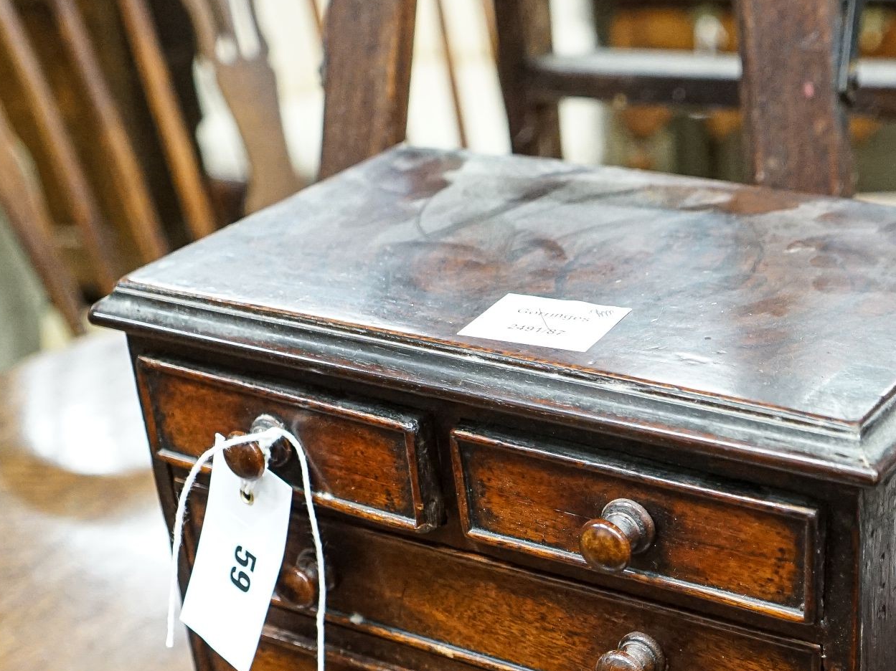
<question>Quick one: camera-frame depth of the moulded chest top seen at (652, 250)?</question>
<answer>The depth is 26.6 inches.</answer>
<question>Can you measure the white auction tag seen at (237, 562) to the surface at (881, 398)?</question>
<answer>About 8.0 inches apart.</answer>
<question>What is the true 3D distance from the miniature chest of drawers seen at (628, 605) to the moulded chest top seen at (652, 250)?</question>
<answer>Around 4.3 inches, point to point.</answer>
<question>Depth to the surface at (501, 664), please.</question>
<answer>Approximately 26.5 inches.</answer>
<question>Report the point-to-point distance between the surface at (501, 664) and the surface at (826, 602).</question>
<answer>About 4.4 inches apart.</answer>
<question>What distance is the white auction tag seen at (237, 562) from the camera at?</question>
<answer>Around 26.8 inches.</answer>
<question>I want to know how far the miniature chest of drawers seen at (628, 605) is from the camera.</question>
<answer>25.1 inches.</answer>
